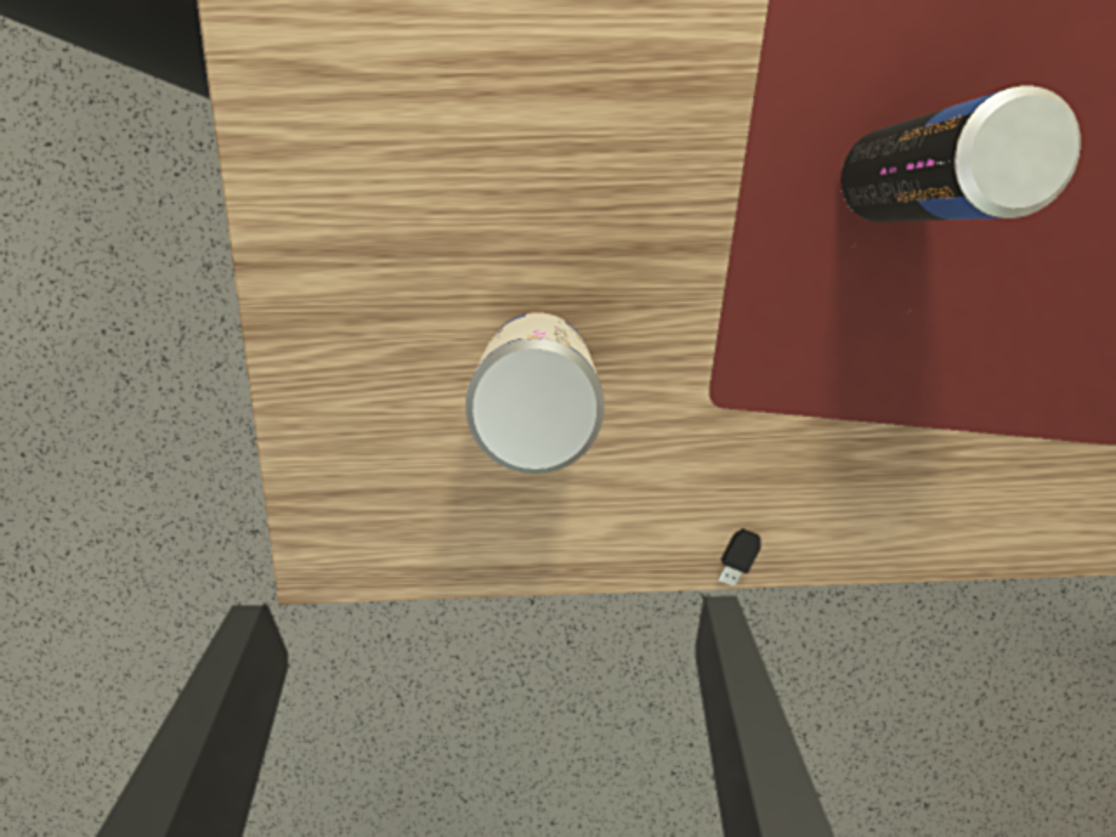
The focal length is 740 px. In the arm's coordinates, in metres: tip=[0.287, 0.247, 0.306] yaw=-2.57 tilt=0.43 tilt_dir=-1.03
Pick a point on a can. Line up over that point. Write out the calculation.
Can: at (536, 396)
Where the gripper would land: (523, 374)
Offset right in the picture ≈ 0.006 m
Offset up in the picture ≈ -0.011 m
Picture right, in the arm's axes = (cos(yaw), sin(yaw)) = (cos(-2.57), sin(-2.57)) = (-0.841, -0.541)
Picture up, in the arm's axes = (-sin(yaw), cos(yaw)) = (0.541, -0.841)
Move = offset right * picture right + offset up * picture up = 0.006 * (-0.841, -0.541) + (-0.011) * (0.541, -0.841) = (-0.011, 0.006) m
Target = tip + move = (0.287, 0.247) + (-0.011, 0.006) = (0.276, 0.253) m
Distance to move = sqrt((-0.011)^2 + 0.006^2) = 0.013 m
Lined up to begin with (within 0.02 m)? 0.013 < 0.02, so yes
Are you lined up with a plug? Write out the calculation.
Plug: at (740, 555)
Where the gripper would land: (523, 374)
Offset right in the picture ≈ 0.136 m
Offset up in the picture ≈ -0.147 m
Picture right, in the arm's axes = (cos(yaw), sin(yaw)) = (cos(-2.57), sin(-2.57)) = (-0.841, -0.541)
Picture up, in the arm's axes = (-sin(yaw), cos(yaw)) = (0.541, -0.841)
Move = offset right * picture right + offset up * picture up = 0.136 * (-0.841, -0.541) + (-0.147) * (0.541, -0.841) = (-0.194, 0.050) m
Target = tip + move = (0.287, 0.247) + (-0.194, 0.050) = (0.093, 0.297) m
Distance to move = sqrt((-0.194)^2 + 0.050^2) = 0.200 m
Lined up (within 0.02 m)? 0.200 >= 0.02, so no
